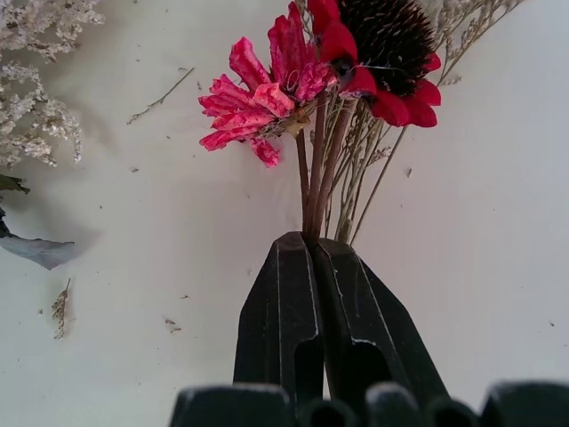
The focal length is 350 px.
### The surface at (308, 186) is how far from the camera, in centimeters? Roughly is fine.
11 centimeters

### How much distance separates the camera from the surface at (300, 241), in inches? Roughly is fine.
3 inches

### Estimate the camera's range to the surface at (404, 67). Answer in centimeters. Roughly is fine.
9 centimeters

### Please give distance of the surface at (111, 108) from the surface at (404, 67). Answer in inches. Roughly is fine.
4 inches

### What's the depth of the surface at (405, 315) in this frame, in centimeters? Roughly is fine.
7 centimeters

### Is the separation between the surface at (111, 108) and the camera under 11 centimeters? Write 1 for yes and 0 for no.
0

